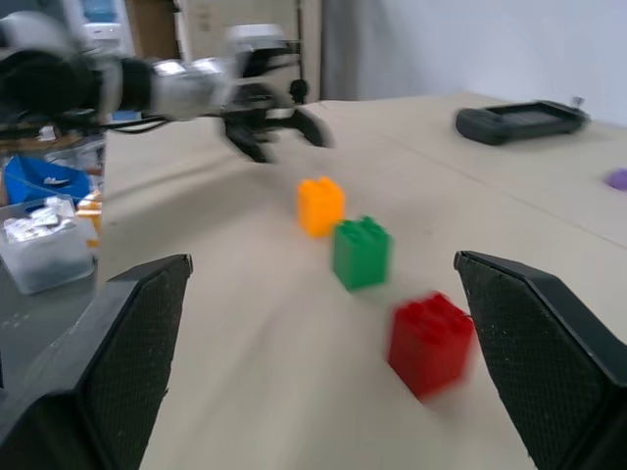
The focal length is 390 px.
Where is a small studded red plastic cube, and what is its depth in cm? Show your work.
Location: (432, 332)
Edge pixels: (408, 303), (453, 382)
Size in pixels = sqrt((453 - 408)^2 + (382 - 303)^2) = 91 px
Actual size ≈ 4.4 cm
Distance from the camera = focal length * actual size / size in pixels = 390 * 4.4 / 91 = 18.9 cm
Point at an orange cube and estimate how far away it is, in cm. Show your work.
Location: (320, 198)
Edge pixels: (321, 177), (321, 236)
Size in pixels = 236 - 177 = 59 px
Actual size ≈ 5.1 cm
Distance from the camera = focal length * actual size / size in pixels = 390 * 5.1 / 59 = 33.7 cm
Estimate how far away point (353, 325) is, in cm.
23.6
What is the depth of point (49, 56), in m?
0.27
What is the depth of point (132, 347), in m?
0.07
